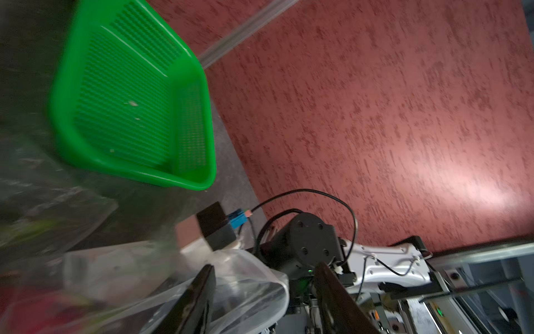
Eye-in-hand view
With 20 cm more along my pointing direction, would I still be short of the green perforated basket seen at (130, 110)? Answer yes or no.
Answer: yes
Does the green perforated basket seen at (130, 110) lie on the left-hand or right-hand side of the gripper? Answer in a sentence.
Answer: From the hand's current position, the green perforated basket seen at (130, 110) is to the left.
